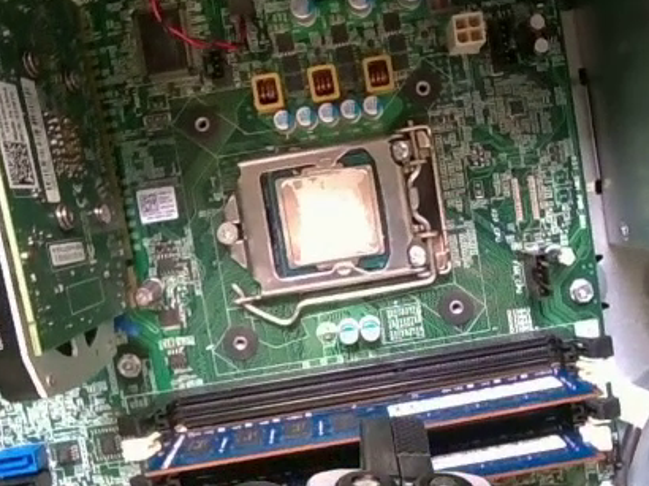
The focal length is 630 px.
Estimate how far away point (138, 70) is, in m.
0.209
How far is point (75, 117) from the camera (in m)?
0.183
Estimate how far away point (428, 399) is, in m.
0.197
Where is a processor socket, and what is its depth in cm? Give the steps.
Pixel: (341, 222)
Edges: (230, 251), (442, 206)
Size in pixels = sqrt((442 - 230)^2 + (251 - 206)^2) = 217 px
True size: about 7.3 cm
Distance from the camera = focal length * true size / size in pixels = 630 * 7.3 / 217 = 21.2 cm
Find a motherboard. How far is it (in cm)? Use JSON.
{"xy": [263, 95], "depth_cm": 20.4}
